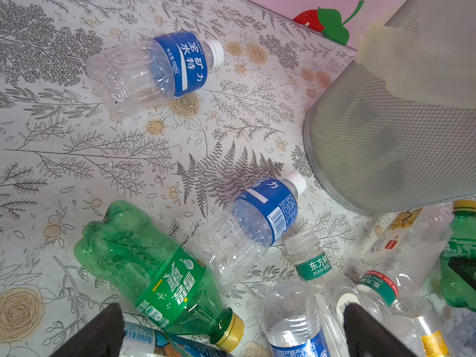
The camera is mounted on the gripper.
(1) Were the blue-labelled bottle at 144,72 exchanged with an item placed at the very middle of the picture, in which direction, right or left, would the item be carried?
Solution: left
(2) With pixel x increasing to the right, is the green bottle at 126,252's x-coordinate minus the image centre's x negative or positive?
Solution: negative
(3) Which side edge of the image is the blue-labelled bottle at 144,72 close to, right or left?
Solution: left
